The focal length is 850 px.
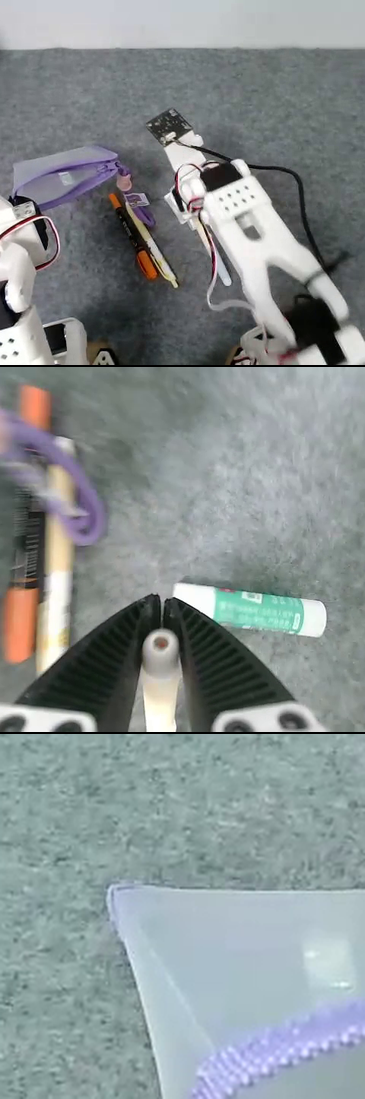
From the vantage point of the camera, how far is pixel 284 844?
13.79 inches

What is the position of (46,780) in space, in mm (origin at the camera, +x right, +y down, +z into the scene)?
(-57, -57, 372)

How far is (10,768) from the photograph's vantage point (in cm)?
37.6

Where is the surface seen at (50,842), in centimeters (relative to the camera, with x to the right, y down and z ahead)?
(-5.3, -2.9, 35.4)

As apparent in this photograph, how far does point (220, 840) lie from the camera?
35.2 centimetres

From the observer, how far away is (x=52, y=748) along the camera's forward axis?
38.3 centimetres

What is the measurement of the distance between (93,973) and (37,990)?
2.1cm

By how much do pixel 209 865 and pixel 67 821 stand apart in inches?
2.44

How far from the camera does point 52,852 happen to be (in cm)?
35.2

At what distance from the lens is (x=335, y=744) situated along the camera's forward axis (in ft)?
1.245

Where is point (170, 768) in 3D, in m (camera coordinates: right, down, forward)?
(-0.004, -0.063, 0.374)

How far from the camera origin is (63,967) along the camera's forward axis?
1.055 feet

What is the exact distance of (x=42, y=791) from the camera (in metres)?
0.369

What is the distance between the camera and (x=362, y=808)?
1.178 ft

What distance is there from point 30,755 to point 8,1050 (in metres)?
0.139
